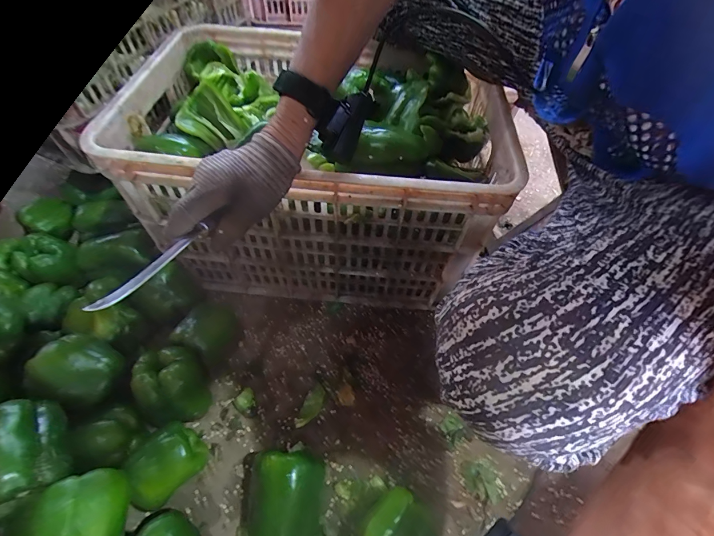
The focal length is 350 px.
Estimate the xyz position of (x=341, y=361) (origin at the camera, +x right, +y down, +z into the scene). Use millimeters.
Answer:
(-24, 149, 559)

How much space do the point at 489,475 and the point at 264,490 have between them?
299mm

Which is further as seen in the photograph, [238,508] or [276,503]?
[238,508]

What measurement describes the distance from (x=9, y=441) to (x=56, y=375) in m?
0.086

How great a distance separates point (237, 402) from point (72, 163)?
1.601 feet

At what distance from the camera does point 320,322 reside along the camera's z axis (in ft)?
1.959

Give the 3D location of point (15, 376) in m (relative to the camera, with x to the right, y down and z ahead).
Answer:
(-0.446, 0.141, 0.458)

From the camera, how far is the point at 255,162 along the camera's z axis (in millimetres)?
330

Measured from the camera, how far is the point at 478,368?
0.168 m

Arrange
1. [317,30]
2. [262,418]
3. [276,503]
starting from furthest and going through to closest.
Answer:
1. [262,418]
2. [276,503]
3. [317,30]

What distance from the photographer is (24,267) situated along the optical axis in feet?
1.760

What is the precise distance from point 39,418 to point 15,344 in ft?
0.444

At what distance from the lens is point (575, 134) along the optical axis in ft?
1.057

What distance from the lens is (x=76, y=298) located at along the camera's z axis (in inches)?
19.78

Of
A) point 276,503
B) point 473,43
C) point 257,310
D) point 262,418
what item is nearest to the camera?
point 276,503

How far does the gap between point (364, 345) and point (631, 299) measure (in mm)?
447

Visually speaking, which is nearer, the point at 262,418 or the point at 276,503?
the point at 276,503

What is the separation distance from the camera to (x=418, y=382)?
54.5 cm

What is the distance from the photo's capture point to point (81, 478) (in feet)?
1.174

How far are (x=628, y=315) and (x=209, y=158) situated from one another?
0.330 metres

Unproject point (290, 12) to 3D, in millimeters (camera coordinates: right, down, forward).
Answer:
(-187, -715, 985)

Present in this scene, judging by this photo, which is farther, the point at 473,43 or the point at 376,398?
the point at 376,398

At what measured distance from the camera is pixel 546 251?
193 mm
